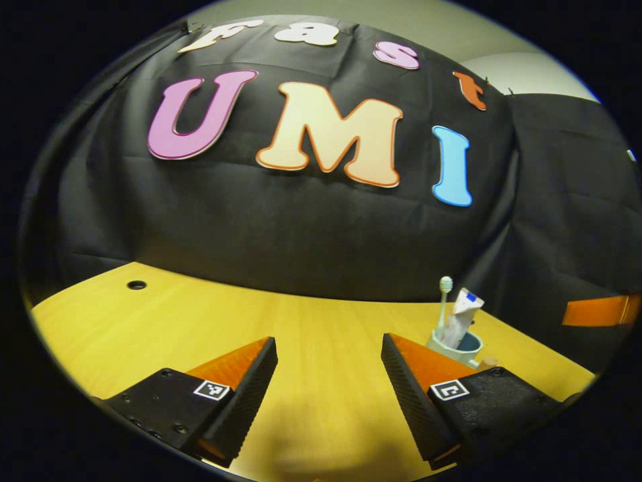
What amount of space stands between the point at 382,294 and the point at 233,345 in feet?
1.353

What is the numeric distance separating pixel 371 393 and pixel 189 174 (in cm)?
60.2

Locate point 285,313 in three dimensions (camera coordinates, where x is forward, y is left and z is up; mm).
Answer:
(407, 72, -165)

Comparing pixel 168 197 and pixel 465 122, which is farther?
pixel 465 122

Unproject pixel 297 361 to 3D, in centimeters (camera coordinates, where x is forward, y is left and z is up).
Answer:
(26.1, 3.5, -19.5)

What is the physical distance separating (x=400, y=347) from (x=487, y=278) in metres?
0.722

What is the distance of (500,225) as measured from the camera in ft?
1.878

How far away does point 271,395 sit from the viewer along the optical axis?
18.5cm

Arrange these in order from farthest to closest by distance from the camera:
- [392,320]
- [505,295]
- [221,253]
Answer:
[505,295] > [221,253] > [392,320]

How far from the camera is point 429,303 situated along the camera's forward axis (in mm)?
533

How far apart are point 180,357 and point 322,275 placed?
0.382 metres

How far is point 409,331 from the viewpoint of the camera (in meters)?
0.375

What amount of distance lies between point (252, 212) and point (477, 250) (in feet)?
2.222

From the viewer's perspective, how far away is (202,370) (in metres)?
0.081

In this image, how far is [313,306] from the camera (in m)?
0.456

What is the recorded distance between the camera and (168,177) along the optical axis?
16.63 inches

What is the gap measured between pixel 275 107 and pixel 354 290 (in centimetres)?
56.6

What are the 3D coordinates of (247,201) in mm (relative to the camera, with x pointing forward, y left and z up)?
(464, 168, 104)

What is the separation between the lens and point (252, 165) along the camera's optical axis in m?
0.447

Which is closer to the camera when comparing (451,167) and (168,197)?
(168,197)

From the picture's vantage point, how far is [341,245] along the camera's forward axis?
0.510 meters

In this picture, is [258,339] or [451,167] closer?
[258,339]

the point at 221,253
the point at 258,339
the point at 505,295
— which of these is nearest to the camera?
the point at 258,339
